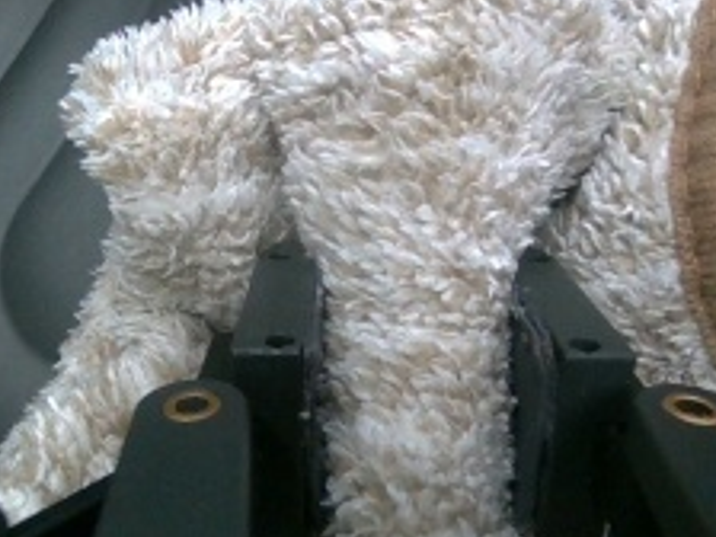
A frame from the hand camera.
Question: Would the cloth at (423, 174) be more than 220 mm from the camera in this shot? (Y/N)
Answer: N

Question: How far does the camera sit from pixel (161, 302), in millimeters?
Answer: approximately 118 mm

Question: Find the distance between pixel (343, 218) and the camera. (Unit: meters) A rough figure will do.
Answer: approximately 0.10 m

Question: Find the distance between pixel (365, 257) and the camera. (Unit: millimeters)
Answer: approximately 101 mm

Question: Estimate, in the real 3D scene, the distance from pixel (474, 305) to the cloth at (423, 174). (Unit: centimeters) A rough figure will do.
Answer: approximately 2 cm

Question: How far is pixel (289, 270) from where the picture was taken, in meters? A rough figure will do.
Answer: approximately 0.10 m

